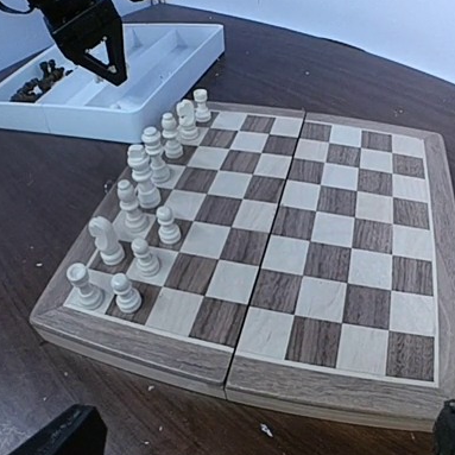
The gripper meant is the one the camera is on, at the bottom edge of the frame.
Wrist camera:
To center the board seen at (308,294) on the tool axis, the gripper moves 28 millimeters to the right and 59 millimeters down.
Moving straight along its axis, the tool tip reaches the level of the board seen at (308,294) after 149 millimeters.
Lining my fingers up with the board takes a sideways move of 28 millimeters to the right.
